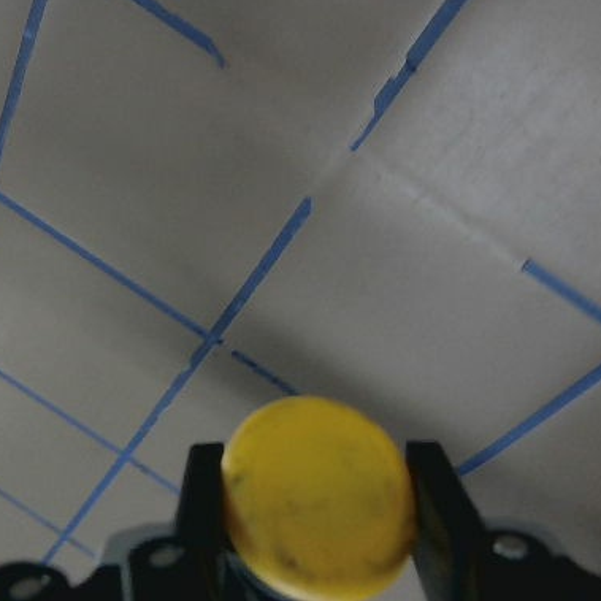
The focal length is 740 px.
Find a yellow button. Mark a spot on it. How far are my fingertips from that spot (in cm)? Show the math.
Where the fingertips would meet: at (314, 487), depth ≈ 16.0 cm
Yellow button: at (314, 476), depth ≈ 14.0 cm
Forward = object depth − fingertip depth = 14.0 − 16.0 = -2.0 cm
Right of the fingertips ≈ -0.1 cm
Down from the fingertips ≈ -0.9 cm
Straight-line distance = √(forward² + right² + down²) = √((-2.0)² + (-0.1)² + (-0.9)²) = 2.2 cm
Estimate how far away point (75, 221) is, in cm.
63.4
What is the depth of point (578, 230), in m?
0.47
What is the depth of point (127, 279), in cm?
65.2
